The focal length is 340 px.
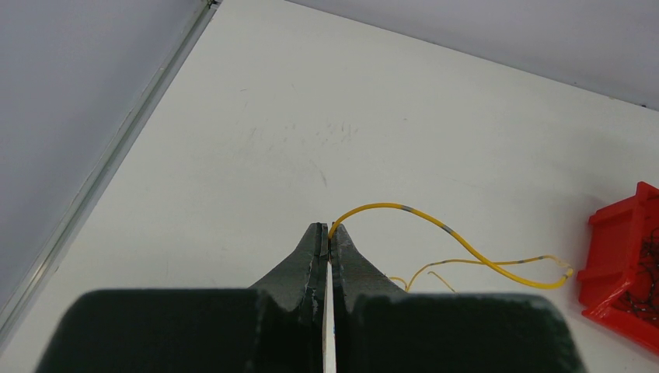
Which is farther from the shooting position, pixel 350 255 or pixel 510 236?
pixel 510 236

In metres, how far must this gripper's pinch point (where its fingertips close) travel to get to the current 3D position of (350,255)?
0.046

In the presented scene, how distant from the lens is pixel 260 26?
0.573 m

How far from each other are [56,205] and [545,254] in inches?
25.54

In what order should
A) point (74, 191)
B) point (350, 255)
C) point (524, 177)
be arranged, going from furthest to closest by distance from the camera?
point (524, 177), point (74, 191), point (350, 255)

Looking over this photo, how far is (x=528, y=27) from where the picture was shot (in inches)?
21.34

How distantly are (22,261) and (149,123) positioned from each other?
0.744 feet

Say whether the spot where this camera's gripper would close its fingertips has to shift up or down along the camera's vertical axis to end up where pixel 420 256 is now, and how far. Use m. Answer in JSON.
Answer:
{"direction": "down", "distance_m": 0.067}

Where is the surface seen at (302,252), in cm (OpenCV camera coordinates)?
(-1.0, 2.0, 10.6)

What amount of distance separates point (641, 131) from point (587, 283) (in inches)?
12.40

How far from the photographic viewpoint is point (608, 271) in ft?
1.293

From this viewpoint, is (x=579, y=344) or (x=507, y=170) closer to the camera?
(x=579, y=344)

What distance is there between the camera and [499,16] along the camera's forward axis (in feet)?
1.766

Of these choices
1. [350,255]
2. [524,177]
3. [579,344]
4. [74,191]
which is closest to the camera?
[350,255]

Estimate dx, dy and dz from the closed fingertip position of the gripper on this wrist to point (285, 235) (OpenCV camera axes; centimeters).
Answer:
(-6.0, 3.8, 27.9)

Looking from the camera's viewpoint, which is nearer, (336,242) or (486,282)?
(336,242)

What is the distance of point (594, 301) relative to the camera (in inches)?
15.70

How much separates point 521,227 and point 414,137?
0.195m

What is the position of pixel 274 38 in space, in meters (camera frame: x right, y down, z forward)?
(-0.100, -0.255, 0.565)

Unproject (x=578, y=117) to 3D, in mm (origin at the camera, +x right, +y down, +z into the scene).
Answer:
(406, -121, 554)

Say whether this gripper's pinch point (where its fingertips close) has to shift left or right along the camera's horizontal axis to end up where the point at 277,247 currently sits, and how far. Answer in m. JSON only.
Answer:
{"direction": "left", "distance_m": 0.069}

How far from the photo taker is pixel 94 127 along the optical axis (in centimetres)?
46.9

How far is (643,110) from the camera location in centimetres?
57.5

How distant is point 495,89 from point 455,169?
182 mm

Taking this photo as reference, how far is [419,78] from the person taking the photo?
55.6 centimetres

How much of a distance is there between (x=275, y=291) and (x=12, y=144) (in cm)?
44.7

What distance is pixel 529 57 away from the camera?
587 mm
